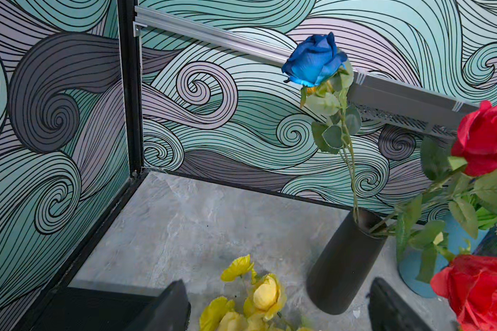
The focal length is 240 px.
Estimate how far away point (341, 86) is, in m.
0.29
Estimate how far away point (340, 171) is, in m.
0.78
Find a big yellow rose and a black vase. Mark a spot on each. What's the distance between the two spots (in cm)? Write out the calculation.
Big yellow rose: at (266, 301), depth ≈ 43.3 cm
Black vase: at (339, 271), depth ≈ 44.3 cm
Gap in the image plane ≈ 14.3 cm
Depth gap = 44.3 - 43.3 = 1.0 cm
Distance = √(gap in the image plane² + depth gap²) = √(14.3² + 1.0²) = 14.3 cm
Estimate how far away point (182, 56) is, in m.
0.59
